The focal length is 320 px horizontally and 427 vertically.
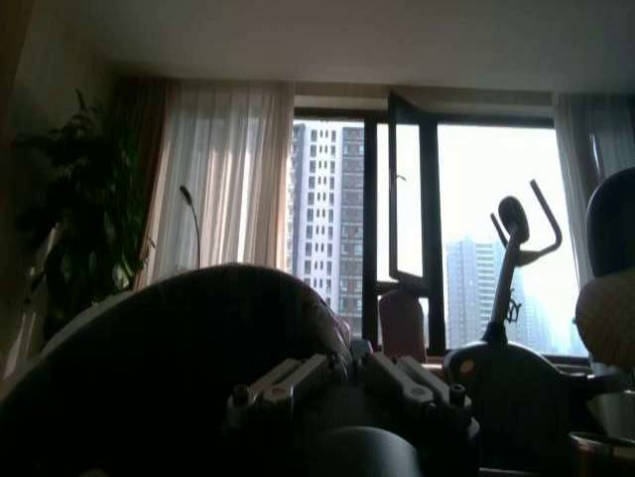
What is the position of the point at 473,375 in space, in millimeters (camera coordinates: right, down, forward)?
(848, 535, 1748)

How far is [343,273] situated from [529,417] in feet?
5.159

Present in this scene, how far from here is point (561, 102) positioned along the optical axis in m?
2.951

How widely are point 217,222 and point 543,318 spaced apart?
2.855m

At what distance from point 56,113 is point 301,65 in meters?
1.867

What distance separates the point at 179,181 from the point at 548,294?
3.327m

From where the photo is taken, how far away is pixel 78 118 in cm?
225.2

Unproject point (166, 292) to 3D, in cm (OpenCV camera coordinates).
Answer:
(-11.0, 2.6, 23.3)

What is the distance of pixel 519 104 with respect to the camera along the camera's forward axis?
2.995 m

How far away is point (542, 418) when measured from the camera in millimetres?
1696

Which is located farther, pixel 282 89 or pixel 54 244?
pixel 282 89

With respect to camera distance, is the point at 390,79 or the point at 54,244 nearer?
the point at 54,244

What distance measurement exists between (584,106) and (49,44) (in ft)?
14.419

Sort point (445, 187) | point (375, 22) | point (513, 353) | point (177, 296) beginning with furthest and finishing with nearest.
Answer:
point (445, 187)
point (375, 22)
point (513, 353)
point (177, 296)

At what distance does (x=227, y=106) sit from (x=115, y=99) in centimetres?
100.2

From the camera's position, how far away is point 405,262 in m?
2.854

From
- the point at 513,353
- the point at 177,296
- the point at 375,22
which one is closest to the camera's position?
the point at 177,296

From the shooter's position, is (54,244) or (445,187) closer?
(54,244)

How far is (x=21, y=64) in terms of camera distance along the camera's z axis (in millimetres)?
2079

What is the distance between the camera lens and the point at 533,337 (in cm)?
266.4

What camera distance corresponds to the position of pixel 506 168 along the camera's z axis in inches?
121.15

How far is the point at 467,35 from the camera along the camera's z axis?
2369 mm

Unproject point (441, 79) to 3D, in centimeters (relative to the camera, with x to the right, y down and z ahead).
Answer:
(107.0, -107.7, 279.8)
